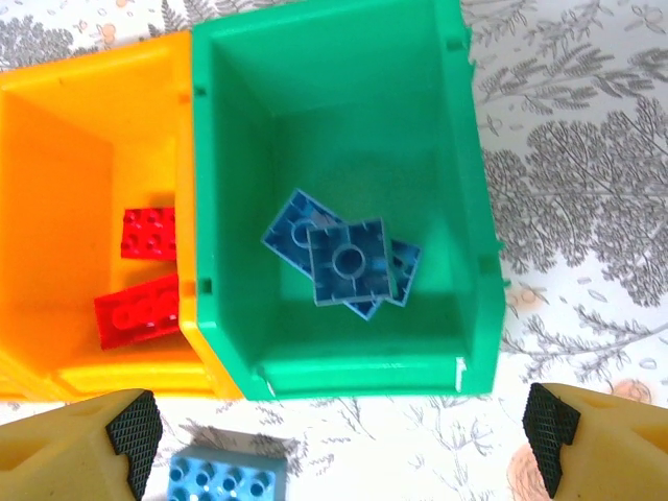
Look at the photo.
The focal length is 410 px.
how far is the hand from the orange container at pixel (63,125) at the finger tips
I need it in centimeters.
25.0 centimeters.
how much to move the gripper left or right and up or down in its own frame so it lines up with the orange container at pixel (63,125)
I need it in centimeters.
Left 16.5 centimeters, up 3.7 centimeters.
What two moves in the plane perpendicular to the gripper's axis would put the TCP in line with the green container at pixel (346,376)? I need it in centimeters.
Right 0.4 centimeters, down 6.3 centimeters.
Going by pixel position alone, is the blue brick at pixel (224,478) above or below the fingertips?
Below.
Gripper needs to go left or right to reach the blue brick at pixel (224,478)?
Left.
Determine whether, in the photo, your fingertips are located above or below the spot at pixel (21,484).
Above.
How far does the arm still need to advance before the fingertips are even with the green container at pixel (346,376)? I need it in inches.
3.1 inches.
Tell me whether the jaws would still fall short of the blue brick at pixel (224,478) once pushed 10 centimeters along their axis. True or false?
False.
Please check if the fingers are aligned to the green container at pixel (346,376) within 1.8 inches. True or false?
False.
